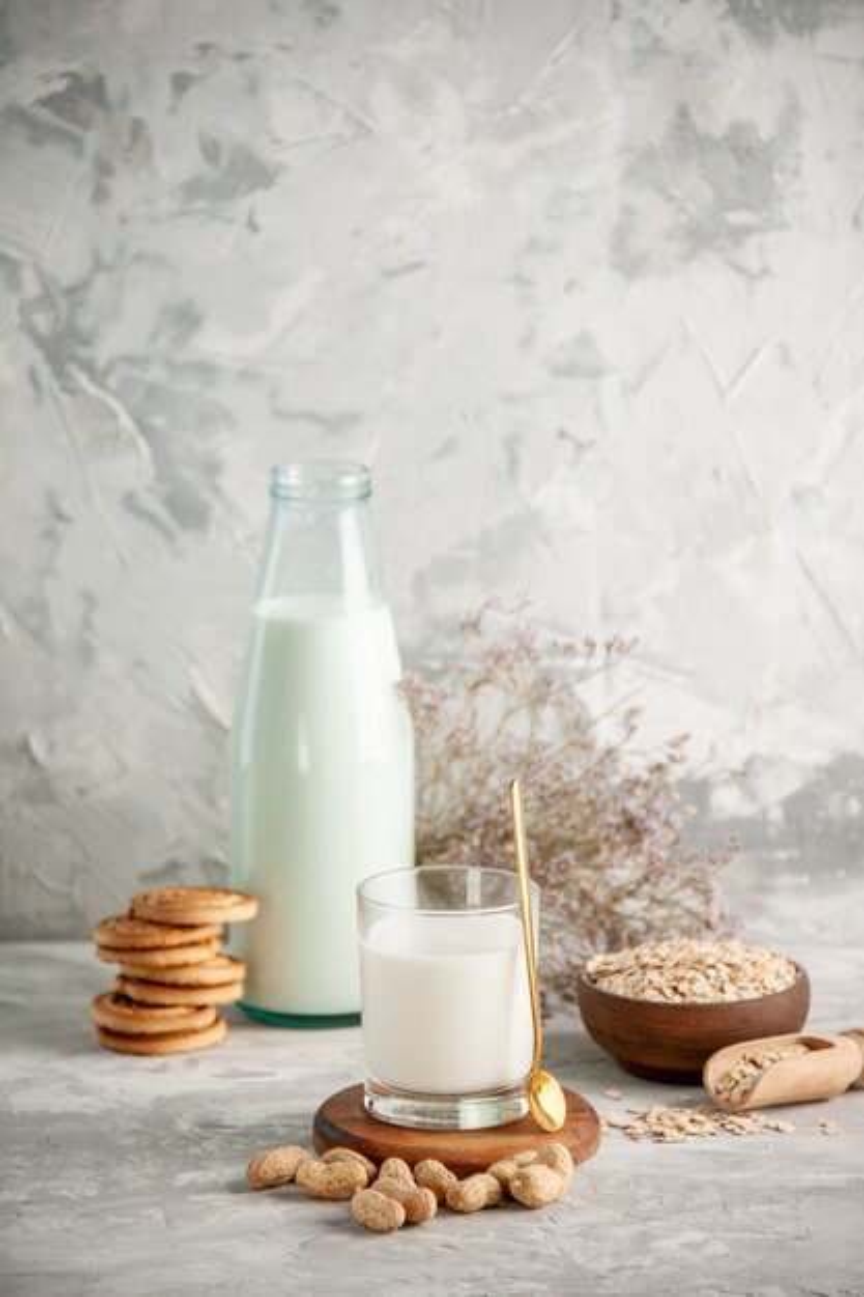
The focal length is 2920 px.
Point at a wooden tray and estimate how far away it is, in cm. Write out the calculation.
Position in the image: (448, 1144)
Opposite edges: (313, 1132), (599, 1140)
Apparent size = √((599 - 313)² + (1140 - 1132)²) = 286 px
Physical size ≈ 11.0 cm
Depth = focal length · physical size / apparent size = 2920 · 11.0 / 286 = 112.3 cm
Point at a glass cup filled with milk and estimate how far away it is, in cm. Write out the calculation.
Position in the image: (444, 997)
Opposite edges: (438, 865), (450, 1128)
Apparent size = √((450 - 438)² + (1128 - 865)²) = 263 px
Physical size ≈ 10.3 cm
Depth = focal length · physical size / apparent size = 2920 · 10.3 / 263 = 114.4 cm
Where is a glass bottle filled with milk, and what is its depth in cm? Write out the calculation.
Position in the image: (315, 748)
Opposite edges: (303, 1022), (328, 463)
Apparent size = √((328 - 303)² + (1022 - 463)²) = 560 px
Physical size ≈ 25.0 cm
Depth = focal length · physical size / apparent size = 2920 · 25.0 / 560 = 130.4 cm
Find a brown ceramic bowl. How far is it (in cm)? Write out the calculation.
Position in the image: (684, 1026)
Opposite edges: (589, 1034), (807, 1014)
Apparent size = √((807 - 589)² + (1034 - 1014)²) = 219 px
Physical size ≈ 9.0 cm
Depth = focal length · physical size / apparent size = 2920 · 9.0 / 219 = 120.0 cm
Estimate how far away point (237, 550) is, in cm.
142.6
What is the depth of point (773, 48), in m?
1.39
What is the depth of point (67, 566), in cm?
142.6
